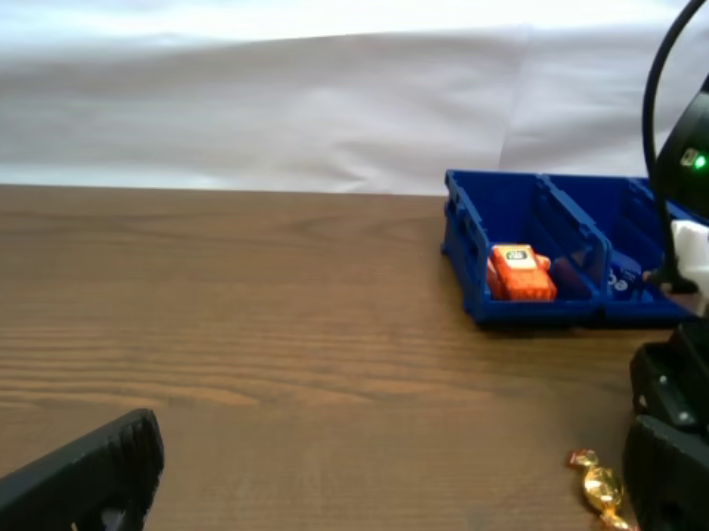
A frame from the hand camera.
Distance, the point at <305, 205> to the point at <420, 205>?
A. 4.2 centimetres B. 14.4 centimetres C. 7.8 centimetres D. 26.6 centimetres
B.
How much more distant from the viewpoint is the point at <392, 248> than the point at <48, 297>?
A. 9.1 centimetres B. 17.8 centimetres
A.
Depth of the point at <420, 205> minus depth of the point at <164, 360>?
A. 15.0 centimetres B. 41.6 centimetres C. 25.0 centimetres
C.
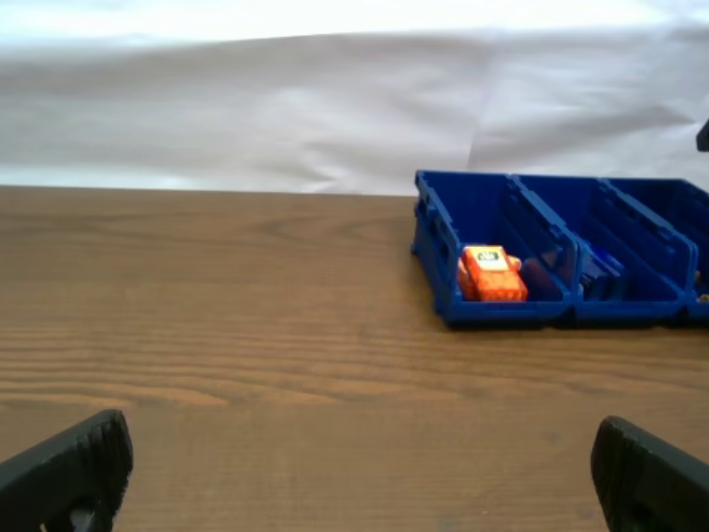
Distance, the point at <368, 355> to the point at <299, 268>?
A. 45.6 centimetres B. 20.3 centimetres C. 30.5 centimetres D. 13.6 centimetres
D.
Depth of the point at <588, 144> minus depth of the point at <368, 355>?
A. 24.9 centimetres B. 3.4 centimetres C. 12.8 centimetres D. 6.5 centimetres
A.
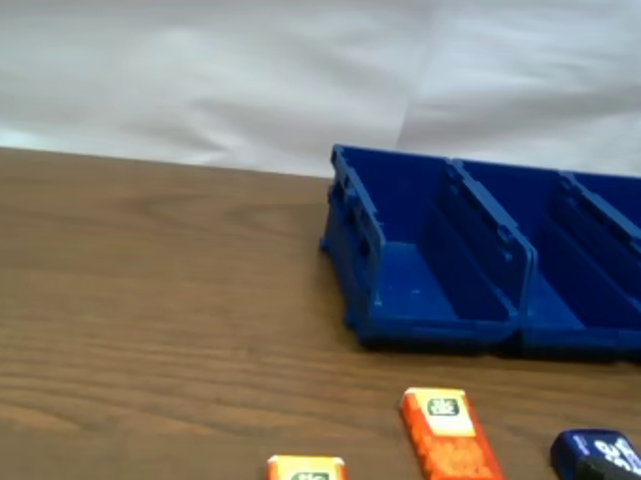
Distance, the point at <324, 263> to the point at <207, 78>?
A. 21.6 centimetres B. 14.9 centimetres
A.
